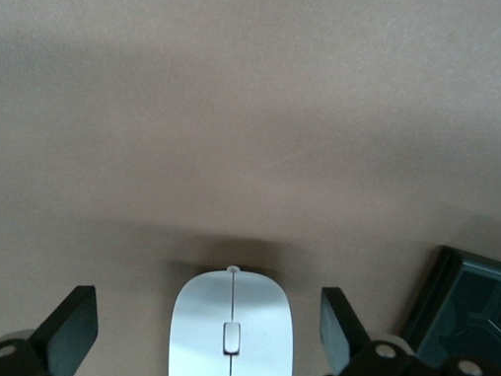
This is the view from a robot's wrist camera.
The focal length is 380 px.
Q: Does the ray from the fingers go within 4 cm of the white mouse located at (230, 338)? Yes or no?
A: Yes.
